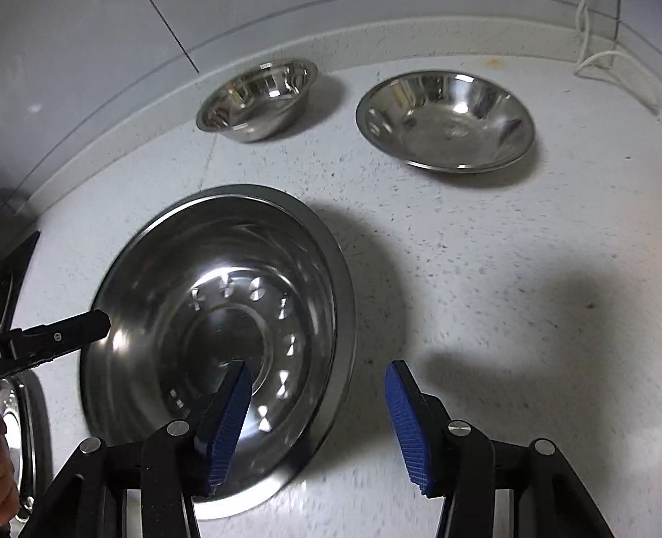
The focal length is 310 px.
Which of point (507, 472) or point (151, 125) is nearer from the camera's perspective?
point (507, 472)

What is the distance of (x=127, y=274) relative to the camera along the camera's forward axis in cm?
17.6

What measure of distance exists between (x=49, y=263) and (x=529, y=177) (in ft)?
1.923

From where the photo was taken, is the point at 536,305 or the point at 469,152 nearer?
the point at 536,305

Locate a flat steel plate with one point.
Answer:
[18,433]

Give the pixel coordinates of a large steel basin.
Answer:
(221, 313)

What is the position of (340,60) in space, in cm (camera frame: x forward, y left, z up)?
(29.5, -1.4, 23.8)

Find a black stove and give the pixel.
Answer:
(5, 272)

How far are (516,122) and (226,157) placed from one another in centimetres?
25.1

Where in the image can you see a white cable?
(604, 51)

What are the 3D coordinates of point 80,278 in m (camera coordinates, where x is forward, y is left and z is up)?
(0.268, 0.284, -0.006)

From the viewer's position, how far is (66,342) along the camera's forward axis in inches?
4.75

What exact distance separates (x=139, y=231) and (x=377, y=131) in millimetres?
180

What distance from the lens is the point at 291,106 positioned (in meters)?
0.244

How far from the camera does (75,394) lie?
7.73 inches

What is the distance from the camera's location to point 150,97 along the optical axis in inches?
12.57

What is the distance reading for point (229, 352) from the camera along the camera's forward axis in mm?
171

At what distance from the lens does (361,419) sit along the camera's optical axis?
142 millimetres

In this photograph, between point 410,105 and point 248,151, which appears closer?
point 410,105

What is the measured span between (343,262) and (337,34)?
11.32 inches

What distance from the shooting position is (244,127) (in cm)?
24.6
